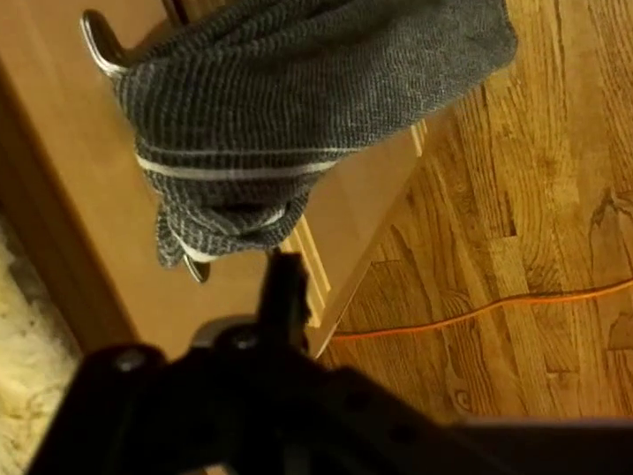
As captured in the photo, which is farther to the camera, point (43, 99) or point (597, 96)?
point (597, 96)

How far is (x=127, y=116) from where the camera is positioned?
0.878 ft

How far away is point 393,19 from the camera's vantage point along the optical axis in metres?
0.40

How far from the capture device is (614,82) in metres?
0.95

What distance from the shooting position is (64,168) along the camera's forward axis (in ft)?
0.82

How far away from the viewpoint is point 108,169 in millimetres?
270

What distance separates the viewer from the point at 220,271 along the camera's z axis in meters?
0.33

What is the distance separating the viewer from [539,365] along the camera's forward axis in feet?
4.11

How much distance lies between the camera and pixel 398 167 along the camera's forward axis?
594 millimetres

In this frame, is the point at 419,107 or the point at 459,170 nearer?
the point at 419,107

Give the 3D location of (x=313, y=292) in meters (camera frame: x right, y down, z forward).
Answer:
(-0.001, 0.036, 0.426)

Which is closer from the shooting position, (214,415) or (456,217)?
(214,415)

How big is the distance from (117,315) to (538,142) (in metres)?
0.91

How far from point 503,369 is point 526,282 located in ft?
0.71

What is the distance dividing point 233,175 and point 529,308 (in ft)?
3.37

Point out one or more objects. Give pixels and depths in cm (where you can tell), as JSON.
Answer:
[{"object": "orange cord", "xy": [515, 300]}, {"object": "dark grey towel", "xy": [310, 65], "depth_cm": 32.3}, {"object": "wood floor", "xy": [602, 128], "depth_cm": 98.9}, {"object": "metal handle", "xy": [97, 47], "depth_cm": 27.0}, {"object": "top drawer", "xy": [24, 3], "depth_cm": 24.3}]

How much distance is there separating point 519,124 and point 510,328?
16.30 inches

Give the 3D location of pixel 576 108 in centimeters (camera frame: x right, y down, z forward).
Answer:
(40.7, -20.3, 98.8)
